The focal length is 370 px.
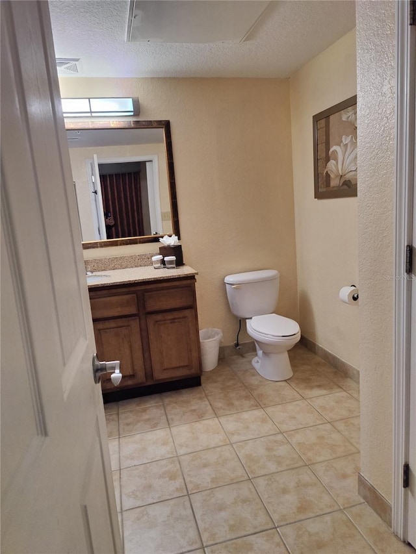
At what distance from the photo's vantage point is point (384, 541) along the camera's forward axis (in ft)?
4.77

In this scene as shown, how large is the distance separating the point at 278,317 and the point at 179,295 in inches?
34.2

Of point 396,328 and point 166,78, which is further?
point 166,78

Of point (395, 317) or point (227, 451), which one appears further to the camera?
point (227, 451)

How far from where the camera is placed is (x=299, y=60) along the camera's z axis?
8.99 ft

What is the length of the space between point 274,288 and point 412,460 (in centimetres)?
188

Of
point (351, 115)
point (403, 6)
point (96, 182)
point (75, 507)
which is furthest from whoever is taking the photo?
point (96, 182)

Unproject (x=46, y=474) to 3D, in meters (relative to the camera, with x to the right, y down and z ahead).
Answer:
(-0.23, 0.28, 0.53)

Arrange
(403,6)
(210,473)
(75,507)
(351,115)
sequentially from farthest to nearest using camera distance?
1. (351,115)
2. (210,473)
3. (403,6)
4. (75,507)

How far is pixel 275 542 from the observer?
149 cm

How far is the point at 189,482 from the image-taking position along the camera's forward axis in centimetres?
186

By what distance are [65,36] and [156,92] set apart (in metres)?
0.91

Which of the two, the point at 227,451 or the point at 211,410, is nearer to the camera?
the point at 227,451

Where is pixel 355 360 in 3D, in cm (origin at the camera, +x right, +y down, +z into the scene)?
(107, 61, 271)

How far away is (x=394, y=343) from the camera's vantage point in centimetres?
135

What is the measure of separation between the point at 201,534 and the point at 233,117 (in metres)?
2.85

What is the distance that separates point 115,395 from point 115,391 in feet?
0.14

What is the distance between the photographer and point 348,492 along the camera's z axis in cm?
171

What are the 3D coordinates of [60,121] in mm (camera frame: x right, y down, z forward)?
(-340, -360, 857)

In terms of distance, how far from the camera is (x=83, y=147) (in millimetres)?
2834

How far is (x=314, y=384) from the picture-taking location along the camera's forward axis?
8.97ft

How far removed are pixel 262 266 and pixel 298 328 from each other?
0.79 m

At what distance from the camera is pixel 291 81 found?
10.2 ft
